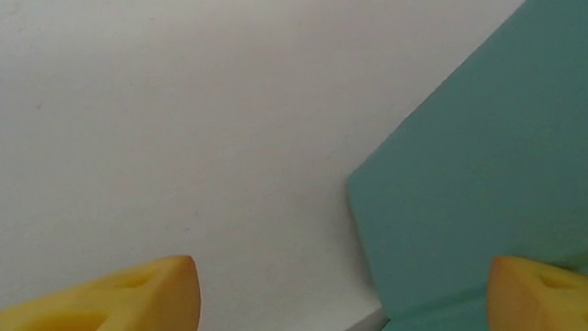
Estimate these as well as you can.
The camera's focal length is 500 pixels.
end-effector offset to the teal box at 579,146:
right by 3.5 centimeters / up by 3.1 centimeters / back by 0.3 centimeters
